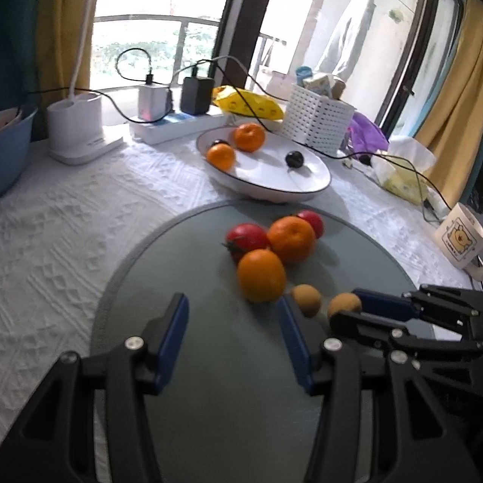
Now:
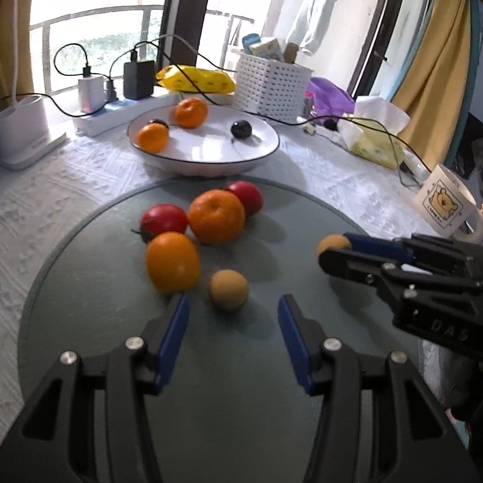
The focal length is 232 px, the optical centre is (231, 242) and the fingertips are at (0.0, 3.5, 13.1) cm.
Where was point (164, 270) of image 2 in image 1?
[258, 282]
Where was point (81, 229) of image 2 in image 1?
[159, 236]
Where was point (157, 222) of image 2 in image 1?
[247, 239]
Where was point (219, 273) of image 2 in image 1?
[298, 287]
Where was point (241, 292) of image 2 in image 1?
[316, 305]
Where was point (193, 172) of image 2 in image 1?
[263, 196]
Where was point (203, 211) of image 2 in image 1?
[285, 234]
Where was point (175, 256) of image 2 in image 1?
[267, 271]
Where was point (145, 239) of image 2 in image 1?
[231, 253]
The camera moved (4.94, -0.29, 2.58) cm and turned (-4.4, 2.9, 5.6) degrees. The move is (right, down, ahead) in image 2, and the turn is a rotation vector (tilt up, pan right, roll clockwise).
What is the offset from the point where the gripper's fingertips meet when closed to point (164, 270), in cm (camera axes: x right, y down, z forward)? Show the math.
Same point in image 1: (258, 282)
Lens distortion: small
Corrected for the turn = (258, 282) rotated by (4.4, -2.9, -5.6) degrees = (249, 262)
Shift in x = 249 - 164 = 85 px
Pixels from centre = 249 - 231 = 18 px
Depth = (focal length * move right - pixels from centre * move ahead) / shift = (232 * 4.94 - 18 * 2.58) / 85 = (1146.08 - 46.44) / 85 = 1099.64 / 85 = 12.9 cm
Right of the camera = (x - centre x) * depth / focal length = (164 - 231) * 12.9 / 232 = -3.7 cm
Down from the camera = (y - centre y) * depth / focal length = (270 - 242) * 12.9 / 232 = 1.6 cm
Offset = (right, down, depth) - fingertips = (-3.7, 1.6, 12.9) - (0.0, 3.5, 13.1) = (-3.7, -1.9, -0.2) cm
Between the fingers? maybe
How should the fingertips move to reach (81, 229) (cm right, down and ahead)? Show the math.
Same point in image 1: (159, 236)
Lens distortion: too large to triangulate
Estimated depth ~ 15.8 cm
Right of the camera ~ -12.0 cm
Down from the camera ~ -1.0 cm
Offset = (right, down, depth) - fingertips = (-12.0, -1.0, 15.8) - (0.0, 3.5, 13.1) = (-12.0, -4.5, 2.7) cm
Between the fingers? no
